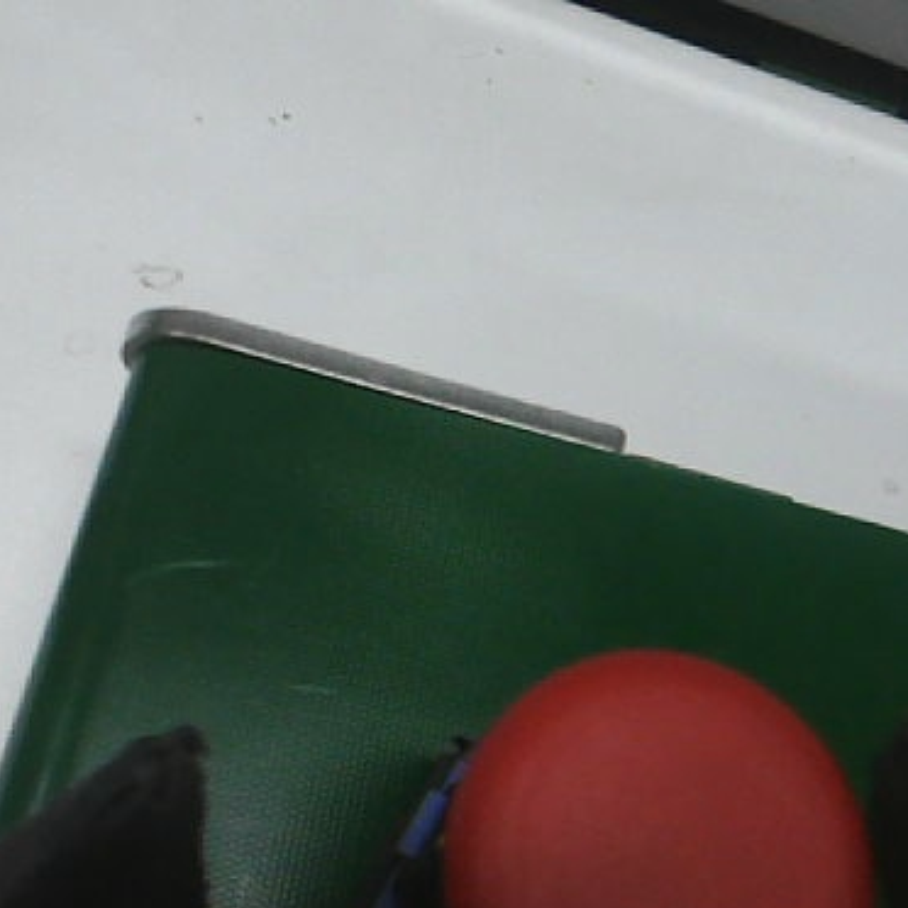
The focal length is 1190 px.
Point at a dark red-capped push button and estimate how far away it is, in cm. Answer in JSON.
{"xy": [657, 867], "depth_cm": 10.3}
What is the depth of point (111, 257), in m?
0.26
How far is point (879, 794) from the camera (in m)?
0.12
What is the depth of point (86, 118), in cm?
27.2
